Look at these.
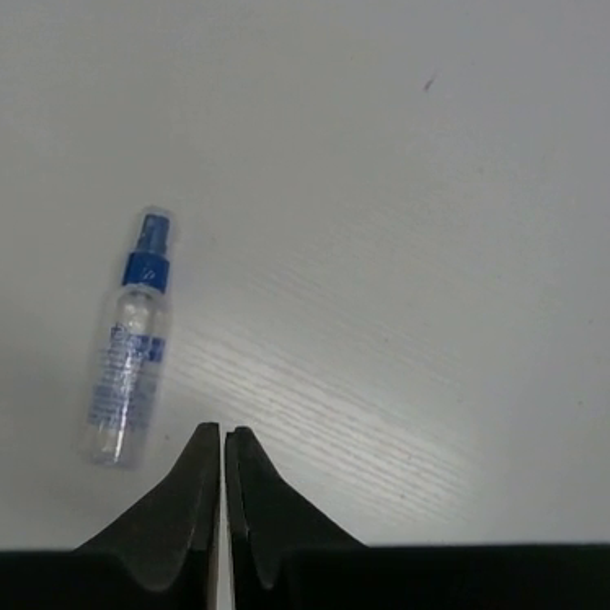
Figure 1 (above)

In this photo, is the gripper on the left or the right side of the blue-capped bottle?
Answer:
right
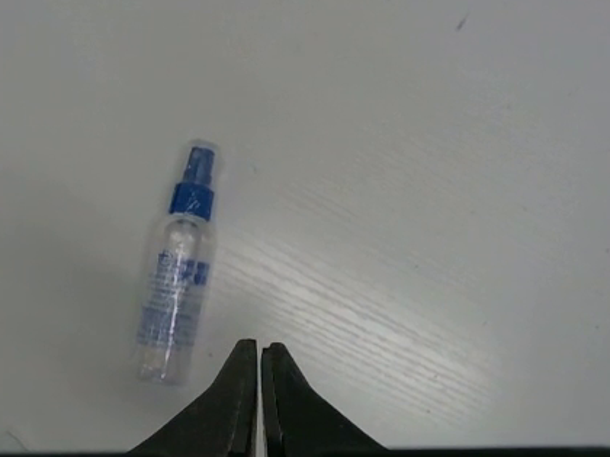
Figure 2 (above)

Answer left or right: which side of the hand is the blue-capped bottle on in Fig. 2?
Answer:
left
